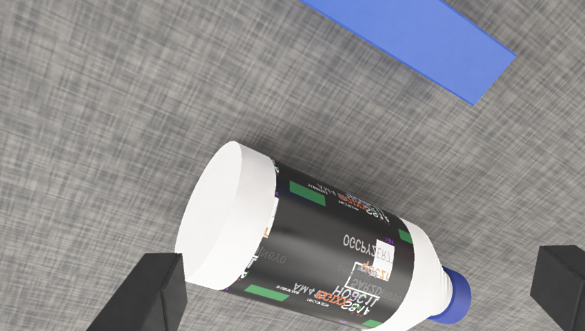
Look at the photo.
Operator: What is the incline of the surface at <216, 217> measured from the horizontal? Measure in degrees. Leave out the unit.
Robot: 90
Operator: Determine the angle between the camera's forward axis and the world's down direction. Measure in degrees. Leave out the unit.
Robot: 36
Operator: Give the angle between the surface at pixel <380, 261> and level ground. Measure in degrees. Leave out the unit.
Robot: 47
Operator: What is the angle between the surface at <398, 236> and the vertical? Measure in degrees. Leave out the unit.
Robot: 15
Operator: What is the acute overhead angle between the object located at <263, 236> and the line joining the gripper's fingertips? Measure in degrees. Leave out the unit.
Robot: 34
